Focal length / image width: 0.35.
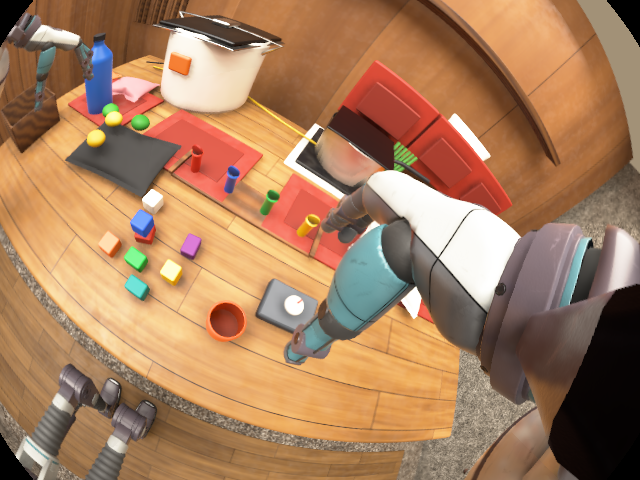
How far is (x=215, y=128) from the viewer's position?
0.655m

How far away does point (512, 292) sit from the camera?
0.046 metres

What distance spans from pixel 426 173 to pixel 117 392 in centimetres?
186.3

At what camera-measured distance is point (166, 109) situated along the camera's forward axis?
1.953 feet

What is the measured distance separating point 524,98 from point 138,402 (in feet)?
7.715

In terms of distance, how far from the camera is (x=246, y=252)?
53.9 centimetres

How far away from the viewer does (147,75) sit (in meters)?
0.612

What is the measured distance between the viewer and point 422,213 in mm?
88

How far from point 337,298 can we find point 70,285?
0.575 m

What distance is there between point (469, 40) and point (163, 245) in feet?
4.549

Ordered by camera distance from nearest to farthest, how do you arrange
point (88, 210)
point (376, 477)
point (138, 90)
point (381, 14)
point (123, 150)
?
point (88, 210) → point (123, 150) → point (138, 90) → point (381, 14) → point (376, 477)

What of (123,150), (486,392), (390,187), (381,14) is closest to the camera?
(390,187)

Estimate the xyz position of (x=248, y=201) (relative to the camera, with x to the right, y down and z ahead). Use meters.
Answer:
(-0.198, -0.106, 0.596)

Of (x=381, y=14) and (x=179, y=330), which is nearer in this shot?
(x=179, y=330)

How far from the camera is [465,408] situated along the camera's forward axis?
113.9 centimetres

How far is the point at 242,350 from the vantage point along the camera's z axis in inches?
16.75

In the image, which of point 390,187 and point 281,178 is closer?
point 390,187

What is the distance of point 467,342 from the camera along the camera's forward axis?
61 mm

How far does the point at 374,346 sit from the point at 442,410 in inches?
18.00

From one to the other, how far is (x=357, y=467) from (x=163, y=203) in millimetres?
1761

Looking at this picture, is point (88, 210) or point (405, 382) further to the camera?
point (405, 382)

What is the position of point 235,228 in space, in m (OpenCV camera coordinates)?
(-0.218, -0.030, 0.553)

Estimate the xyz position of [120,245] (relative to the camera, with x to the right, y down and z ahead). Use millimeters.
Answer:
(-447, 12, 365)
